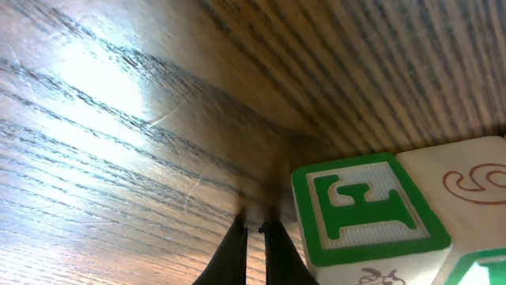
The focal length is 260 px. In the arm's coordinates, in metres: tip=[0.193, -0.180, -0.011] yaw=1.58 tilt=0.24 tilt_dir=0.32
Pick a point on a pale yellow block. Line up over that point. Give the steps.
Pale yellow block: pixel (455, 170)
Going straight down, the gripper lands at: (251, 229)
Offset right in the image ≈ 0.051 m
Offset up in the image ≈ 0.041 m
Image right, in the arm's axes = (cos(yaw), sin(yaw)) = (cos(1.58), sin(1.58)) = (-0.009, 1.000)
Image up, in the arm's axes = (-sin(yaw), cos(yaw)) = (-1.000, -0.009)
Move = offset right × image right + offset up × image up = 0.051 × (-0.009, 1.000) + 0.041 × (-1.000, -0.009) = (-0.041, 0.051) m
Goal = tip + move = (0.193, -0.180) + (-0.041, 0.051) = (0.152, -0.129) m
Length of the move = √((-0.041)² + 0.051²) = 0.065 m
Lined up to begin with (within 0.02 m)? 0.065 ≥ 0.02, so no
